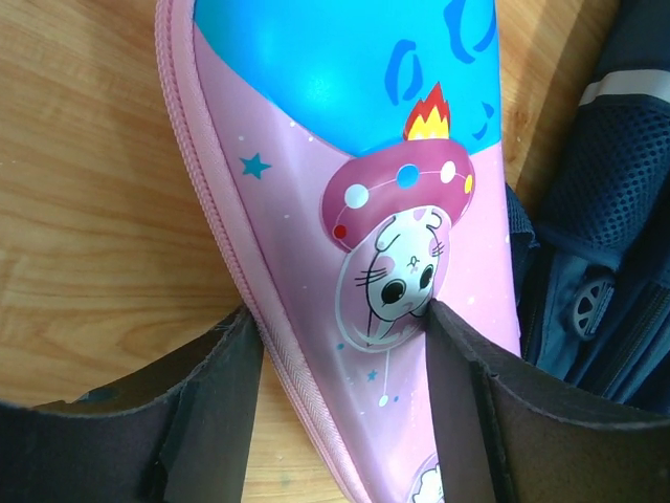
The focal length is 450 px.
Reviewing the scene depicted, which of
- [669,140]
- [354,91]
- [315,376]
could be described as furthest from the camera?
[669,140]

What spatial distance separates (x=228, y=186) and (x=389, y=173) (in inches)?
1.49

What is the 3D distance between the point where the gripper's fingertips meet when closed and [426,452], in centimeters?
5.7

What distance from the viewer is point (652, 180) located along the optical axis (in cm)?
18.3

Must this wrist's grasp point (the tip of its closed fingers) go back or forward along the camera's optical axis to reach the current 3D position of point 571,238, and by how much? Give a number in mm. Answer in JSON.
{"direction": "forward", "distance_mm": 46}

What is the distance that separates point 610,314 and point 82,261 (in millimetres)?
215

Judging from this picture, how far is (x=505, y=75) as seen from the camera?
0.193 m

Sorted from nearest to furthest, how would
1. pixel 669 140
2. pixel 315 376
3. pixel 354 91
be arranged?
pixel 354 91 < pixel 315 376 < pixel 669 140

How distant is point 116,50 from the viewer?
0.111m

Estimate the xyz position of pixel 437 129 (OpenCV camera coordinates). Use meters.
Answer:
(0.026, -0.031, 0.113)

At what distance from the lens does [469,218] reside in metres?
0.132

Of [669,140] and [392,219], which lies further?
[669,140]

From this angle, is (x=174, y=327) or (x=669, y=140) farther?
(x=669, y=140)

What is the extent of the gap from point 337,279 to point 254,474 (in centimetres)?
10.5

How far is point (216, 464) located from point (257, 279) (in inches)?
1.64

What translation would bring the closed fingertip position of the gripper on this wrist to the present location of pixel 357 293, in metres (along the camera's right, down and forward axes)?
(0.003, -0.008, -0.033)

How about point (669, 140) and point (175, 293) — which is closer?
point (175, 293)

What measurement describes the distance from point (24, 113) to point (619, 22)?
0.787 feet

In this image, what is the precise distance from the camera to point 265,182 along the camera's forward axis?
99 mm

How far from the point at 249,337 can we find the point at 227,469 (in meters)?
0.033

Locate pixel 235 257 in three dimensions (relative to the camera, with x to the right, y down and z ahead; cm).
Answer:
(-2.4, 0.1, 11.1)

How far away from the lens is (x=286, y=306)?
0.370 feet

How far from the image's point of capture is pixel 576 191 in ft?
0.642

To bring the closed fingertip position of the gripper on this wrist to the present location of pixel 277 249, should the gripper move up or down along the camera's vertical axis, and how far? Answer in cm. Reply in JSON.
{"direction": "up", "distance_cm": 1.9}

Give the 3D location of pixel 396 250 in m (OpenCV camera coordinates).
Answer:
(0.016, 0.000, 0.118)

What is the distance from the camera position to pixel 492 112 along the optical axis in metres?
0.124

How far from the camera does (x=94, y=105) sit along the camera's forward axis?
0.111 meters
